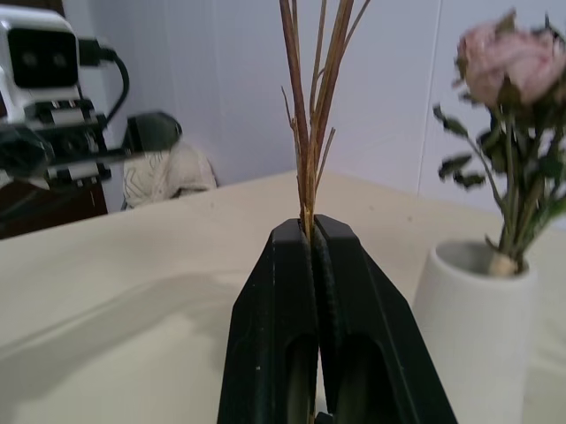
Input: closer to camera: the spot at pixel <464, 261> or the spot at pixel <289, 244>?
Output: the spot at pixel <289, 244>
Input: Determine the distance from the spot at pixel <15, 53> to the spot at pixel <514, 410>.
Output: 36.1 centimetres
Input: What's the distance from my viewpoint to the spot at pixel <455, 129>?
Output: 21.8 centimetres
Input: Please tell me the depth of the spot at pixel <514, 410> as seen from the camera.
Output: 19.3 centimetres
